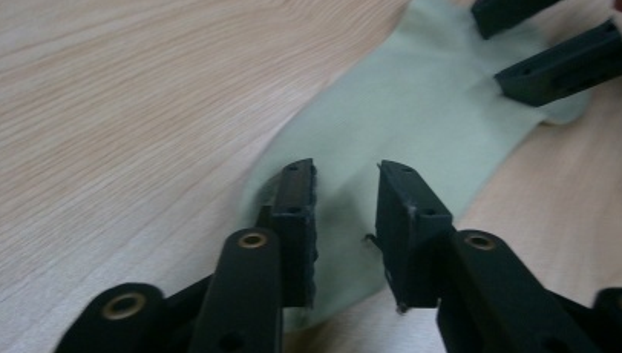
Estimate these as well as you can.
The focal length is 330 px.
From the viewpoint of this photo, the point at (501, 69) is 160 mm away.
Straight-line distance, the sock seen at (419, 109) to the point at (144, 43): 118 mm.
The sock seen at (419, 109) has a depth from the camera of 132 mm.
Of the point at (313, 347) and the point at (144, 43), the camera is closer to the point at (313, 347).
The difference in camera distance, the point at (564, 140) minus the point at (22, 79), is 26 mm.
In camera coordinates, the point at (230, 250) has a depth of 67 mm.
